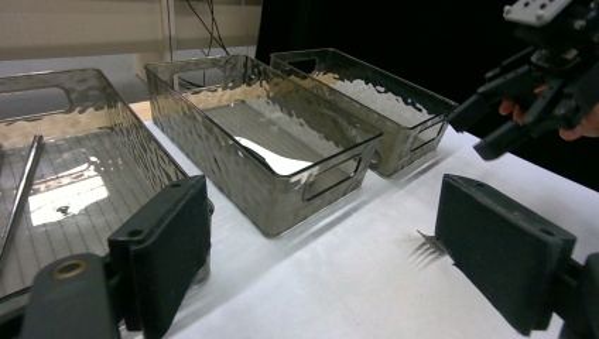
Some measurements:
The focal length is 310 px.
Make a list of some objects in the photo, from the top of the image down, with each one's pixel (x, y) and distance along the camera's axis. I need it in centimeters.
clear gray plastic bin: [411, 119], 50.0 cm
clear gray plastic bin: [283, 151], 40.4 cm
clear gray plastic bin: [98, 164], 32.3 cm
metal fork: [430, 250], 31.0 cm

